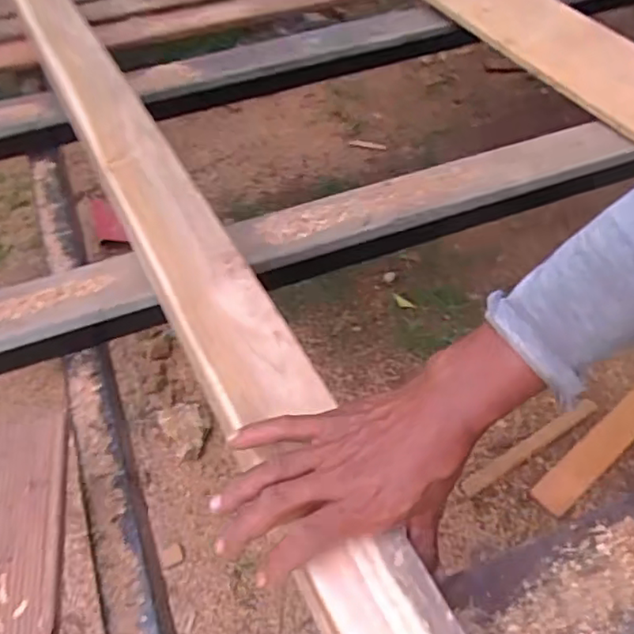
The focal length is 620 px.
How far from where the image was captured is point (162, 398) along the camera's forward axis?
4.888 ft

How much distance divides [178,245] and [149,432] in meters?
0.948

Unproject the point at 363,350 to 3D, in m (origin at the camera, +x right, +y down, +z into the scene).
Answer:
(0.121, 0.088, 1.629)

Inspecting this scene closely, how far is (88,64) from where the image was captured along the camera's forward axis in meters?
0.813

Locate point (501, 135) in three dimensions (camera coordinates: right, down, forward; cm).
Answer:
(71.6, -70.4, 242.4)

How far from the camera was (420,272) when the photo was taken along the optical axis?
5.988 ft

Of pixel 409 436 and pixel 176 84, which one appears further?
pixel 176 84

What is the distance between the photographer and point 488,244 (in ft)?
5.881

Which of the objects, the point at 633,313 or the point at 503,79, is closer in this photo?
the point at 633,313

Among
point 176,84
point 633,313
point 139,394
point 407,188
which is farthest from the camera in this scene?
point 139,394

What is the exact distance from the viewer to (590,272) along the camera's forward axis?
36.3 cm

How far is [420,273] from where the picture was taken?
71.98 inches

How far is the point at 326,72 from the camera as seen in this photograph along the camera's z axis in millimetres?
1151

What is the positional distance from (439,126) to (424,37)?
124.0 centimetres

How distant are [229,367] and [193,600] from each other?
2.909 feet

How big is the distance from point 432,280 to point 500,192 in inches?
39.89

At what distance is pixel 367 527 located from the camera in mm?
384

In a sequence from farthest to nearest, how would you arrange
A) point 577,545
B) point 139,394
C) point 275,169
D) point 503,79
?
point 503,79 > point 275,169 > point 139,394 > point 577,545

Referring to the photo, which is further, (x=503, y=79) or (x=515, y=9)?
(x=503, y=79)

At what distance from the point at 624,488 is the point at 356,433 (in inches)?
47.58

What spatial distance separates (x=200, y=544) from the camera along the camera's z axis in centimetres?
127.4

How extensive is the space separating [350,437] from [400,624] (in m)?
0.114

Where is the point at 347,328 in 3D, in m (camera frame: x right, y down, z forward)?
(0.082, 0.031, 1.678)
